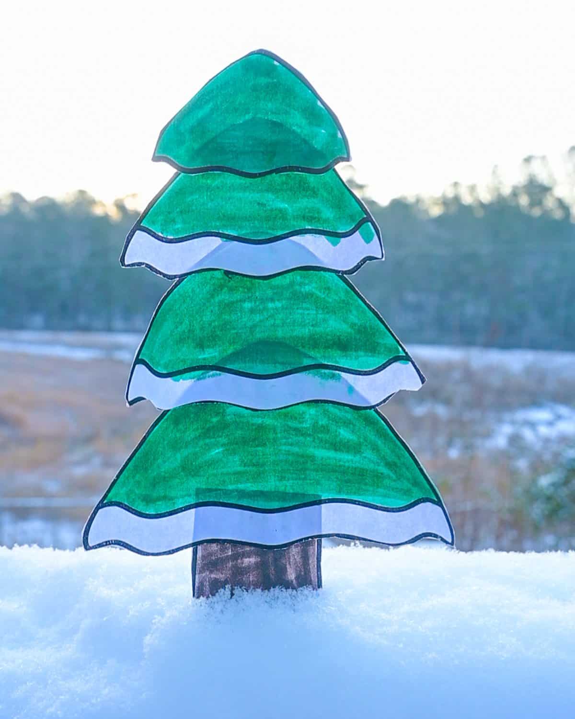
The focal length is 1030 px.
Straight-line distance, the tree middle tier located at [269, 343] to the tree top tier located at [254, 123]: 10.6 centimeters.
Measured in 3D, the distance from the paper christmas tree craft located at [264, 352] to the brown paper tree trunk located at [255, 566] is 10.5 centimeters.
In this image, the depth of the tree bottom tier located at [268, 480] is roughly 49.0 centimeters.
